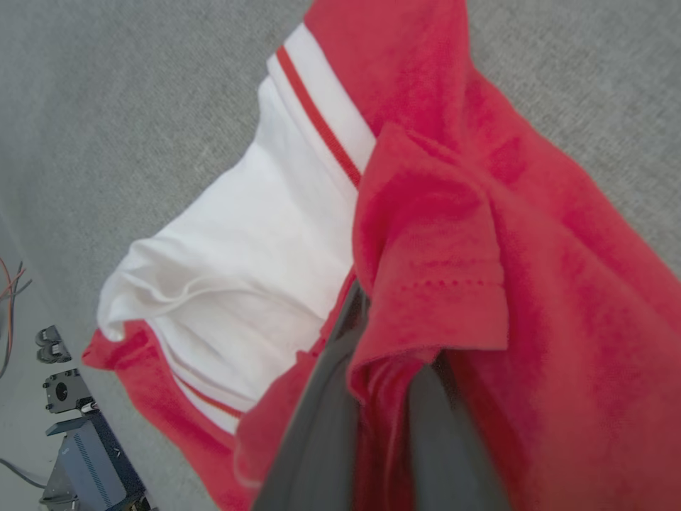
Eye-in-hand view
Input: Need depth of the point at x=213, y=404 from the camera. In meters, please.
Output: 0.124 m
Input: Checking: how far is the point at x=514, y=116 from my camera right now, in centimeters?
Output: 9.7 cm
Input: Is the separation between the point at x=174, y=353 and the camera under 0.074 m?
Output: no
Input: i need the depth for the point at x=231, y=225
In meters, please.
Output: 0.125 m
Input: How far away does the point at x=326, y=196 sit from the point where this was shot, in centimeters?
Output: 11.2 cm
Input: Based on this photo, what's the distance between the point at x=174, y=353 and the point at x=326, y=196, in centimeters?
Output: 7.8 cm
